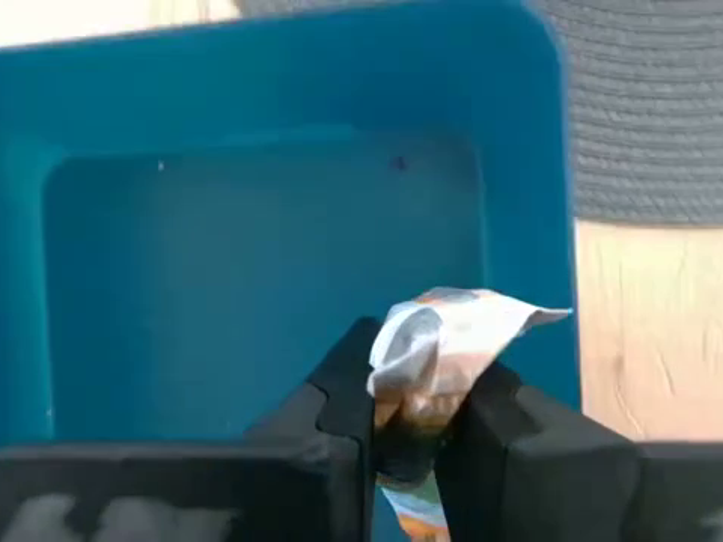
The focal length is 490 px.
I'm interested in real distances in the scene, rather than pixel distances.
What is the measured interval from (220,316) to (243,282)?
0.052ft

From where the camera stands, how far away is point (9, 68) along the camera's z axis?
0.123 meters

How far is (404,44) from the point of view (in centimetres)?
12.2

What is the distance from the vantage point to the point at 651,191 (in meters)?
0.167

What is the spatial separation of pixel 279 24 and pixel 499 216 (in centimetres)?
9.2

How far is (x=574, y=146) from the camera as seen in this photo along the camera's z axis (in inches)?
6.67

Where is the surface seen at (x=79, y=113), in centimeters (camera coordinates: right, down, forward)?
(-9.0, -5.0, 15.1)

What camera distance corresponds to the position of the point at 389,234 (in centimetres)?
17.5

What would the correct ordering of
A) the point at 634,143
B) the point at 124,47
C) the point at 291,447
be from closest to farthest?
the point at 291,447 < the point at 124,47 < the point at 634,143

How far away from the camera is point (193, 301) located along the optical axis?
0.602 feet

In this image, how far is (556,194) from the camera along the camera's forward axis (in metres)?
0.108

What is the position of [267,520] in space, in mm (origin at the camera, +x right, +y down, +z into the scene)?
(-7, 18, 36)

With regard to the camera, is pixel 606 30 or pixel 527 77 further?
pixel 606 30

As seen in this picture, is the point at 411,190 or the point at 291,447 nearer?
the point at 291,447

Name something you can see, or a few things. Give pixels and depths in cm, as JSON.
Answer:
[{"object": "shiny wrapper", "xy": [442, 345], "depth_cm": 7.5}, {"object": "dark blue bin", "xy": [202, 226], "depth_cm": 18.3}]

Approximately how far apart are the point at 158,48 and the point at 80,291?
0.112 m

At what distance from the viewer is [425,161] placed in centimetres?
17.3

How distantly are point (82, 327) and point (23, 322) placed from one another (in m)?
0.020
